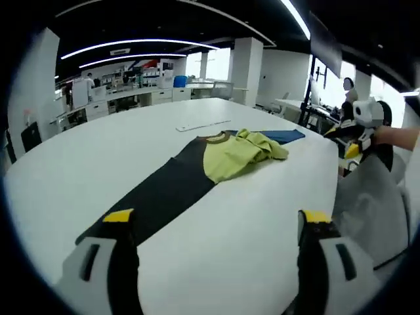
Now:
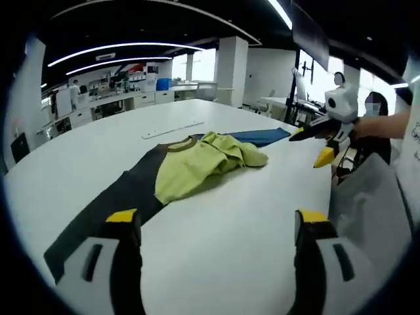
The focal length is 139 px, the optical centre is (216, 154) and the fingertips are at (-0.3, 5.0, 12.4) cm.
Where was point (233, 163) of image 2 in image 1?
[263, 154]
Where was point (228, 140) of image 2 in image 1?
[259, 136]
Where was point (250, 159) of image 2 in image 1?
[276, 152]
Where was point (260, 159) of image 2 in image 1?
[283, 153]
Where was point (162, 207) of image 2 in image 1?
[213, 185]
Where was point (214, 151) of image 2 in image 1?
[249, 144]
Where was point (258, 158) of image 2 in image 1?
[282, 152]
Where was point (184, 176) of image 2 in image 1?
[228, 163]
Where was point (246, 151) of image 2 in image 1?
[274, 146]
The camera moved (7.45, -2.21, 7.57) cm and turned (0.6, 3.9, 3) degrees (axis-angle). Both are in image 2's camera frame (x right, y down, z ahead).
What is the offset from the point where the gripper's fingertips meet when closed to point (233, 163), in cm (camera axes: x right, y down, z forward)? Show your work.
Match in image 1: (263, 154)
Lens distortion: too large to triangulate
Depth by eye ≈ 33.2 cm
Right of the camera ≈ 4.1 cm
Down from the camera ≈ 2.0 cm
Offset = (right, down, depth) - fingertips = (4.1, 2.0, 33.2) - (-0.3, 5.0, 12.4) = (4.4, -3.0, 20.8) cm
Would the fingertips close on that exact spot? no
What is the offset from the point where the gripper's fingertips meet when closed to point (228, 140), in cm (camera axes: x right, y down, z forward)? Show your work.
Match in image 1: (259, 136)
Lens distortion: too large to triangulate
Depth by eye ≈ 36.8 cm
Right of the camera ≈ 3.4 cm
Down from the camera ≈ -3.7 cm
Offset = (right, down, depth) - fingertips = (3.4, -3.7, 36.8) - (-0.3, 5.0, 12.4) = (3.7, -8.7, 24.4) cm
Would the fingertips close on that exact spot? no
